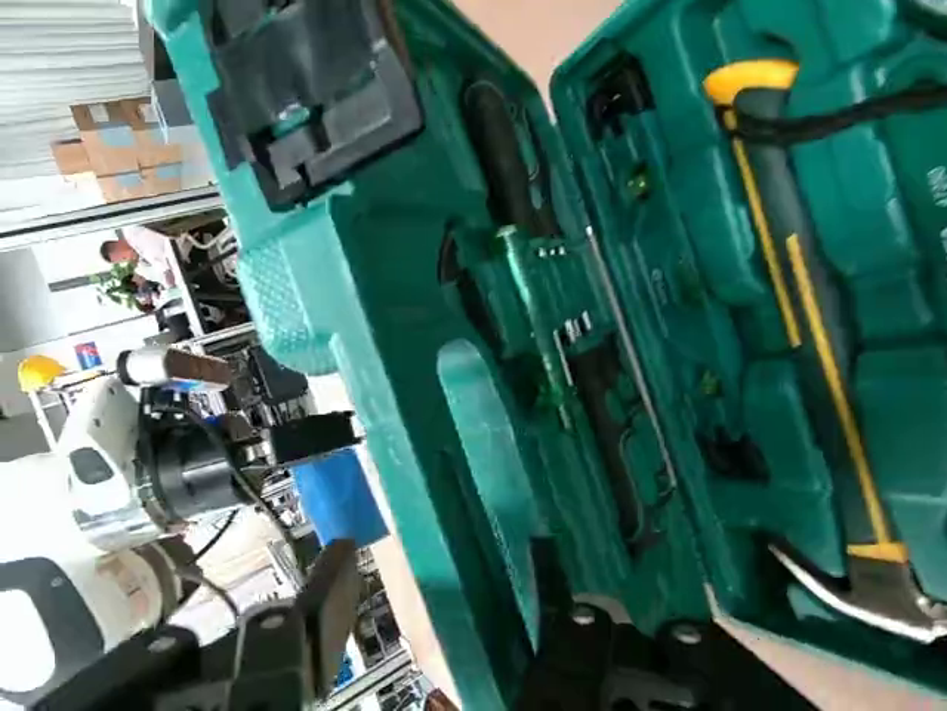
How deep is the hammer @ (799,296) relative to the fingertips, in the gripper's pointing direction in cm? Number only.
Answer:
11.1
how far is the black latch @ (305,83) off the gripper centerline, left or right in cm? Number only. Positive means right.
Answer:
-2.7
quick check: the hammer @ (799,296) left or right of the tool tip
Answer:
right
Given the wrist camera frame, should the end effector be moved up or down to point directly at the hammer @ (799,296)?
Answer:
up
